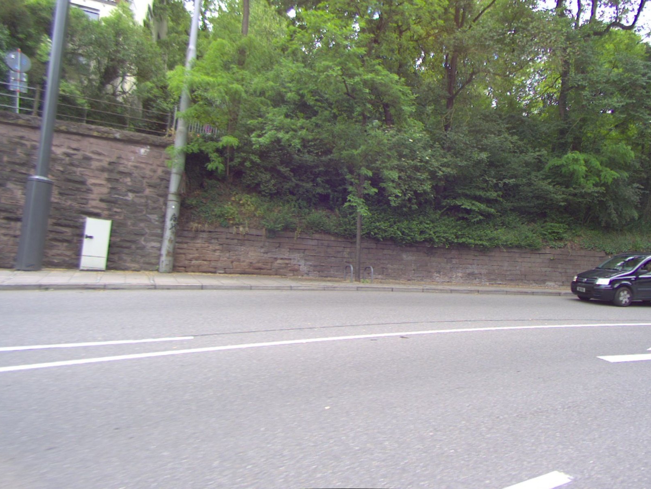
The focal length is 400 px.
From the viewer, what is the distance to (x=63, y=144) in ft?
39.1

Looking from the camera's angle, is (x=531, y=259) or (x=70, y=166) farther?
(x=531, y=259)

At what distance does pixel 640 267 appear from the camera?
1103 centimetres

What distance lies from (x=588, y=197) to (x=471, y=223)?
20.3 ft

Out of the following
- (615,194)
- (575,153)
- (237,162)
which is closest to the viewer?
(237,162)

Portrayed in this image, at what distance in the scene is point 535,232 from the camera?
55.6 ft

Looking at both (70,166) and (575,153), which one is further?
(575,153)

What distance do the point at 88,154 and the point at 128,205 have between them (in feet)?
5.62

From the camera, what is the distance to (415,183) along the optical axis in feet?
50.0

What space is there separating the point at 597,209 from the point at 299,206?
14.9 meters

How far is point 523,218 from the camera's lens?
698 inches

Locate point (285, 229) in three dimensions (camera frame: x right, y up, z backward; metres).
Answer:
(-1.40, 0.51, -14.37)

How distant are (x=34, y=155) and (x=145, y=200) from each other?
2.84m

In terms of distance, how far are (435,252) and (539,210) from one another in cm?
637

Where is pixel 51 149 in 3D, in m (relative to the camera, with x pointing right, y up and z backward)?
(-7.67, 2.55, -11.77)

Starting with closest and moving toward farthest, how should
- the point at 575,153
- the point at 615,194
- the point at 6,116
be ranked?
the point at 6,116 → the point at 575,153 → the point at 615,194

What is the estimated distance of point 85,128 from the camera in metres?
12.2

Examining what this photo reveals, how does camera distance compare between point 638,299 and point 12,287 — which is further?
point 638,299

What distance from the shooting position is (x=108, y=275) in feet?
31.6

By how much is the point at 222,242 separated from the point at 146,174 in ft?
9.94

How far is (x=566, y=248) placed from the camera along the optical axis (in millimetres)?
16840

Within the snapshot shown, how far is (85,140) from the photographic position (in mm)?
12172

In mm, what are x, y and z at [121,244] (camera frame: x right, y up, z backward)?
(-6018, -12, -12260)
